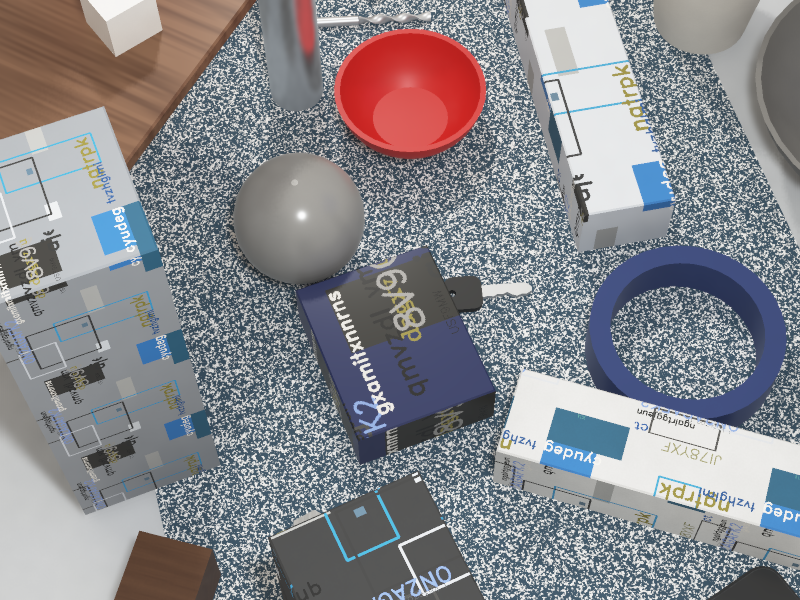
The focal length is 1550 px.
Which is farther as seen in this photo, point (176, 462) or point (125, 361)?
point (176, 462)

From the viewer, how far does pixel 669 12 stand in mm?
855

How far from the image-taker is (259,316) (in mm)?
798

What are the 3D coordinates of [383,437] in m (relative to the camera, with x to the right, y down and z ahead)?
(-0.008, 0.066, 0.739)

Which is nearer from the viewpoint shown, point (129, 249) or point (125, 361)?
point (129, 249)

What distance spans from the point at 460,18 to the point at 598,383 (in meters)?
0.24

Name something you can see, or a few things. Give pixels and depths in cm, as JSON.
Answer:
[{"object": "box", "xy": [395, 354], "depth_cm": 75.3}]

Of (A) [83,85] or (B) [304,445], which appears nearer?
(A) [83,85]

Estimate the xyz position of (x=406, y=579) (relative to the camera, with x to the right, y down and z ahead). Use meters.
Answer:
(0.003, 0.109, 0.607)

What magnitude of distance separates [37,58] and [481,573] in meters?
0.31

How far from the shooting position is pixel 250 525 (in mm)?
743

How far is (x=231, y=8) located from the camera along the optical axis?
27.82 inches

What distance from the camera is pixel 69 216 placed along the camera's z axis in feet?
1.91

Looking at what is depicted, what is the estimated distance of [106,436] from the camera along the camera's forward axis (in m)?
0.69

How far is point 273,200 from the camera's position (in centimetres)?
75.6

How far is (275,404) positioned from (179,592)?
0.392ft

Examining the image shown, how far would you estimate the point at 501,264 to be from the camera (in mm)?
812

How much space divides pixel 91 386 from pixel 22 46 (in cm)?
16.5
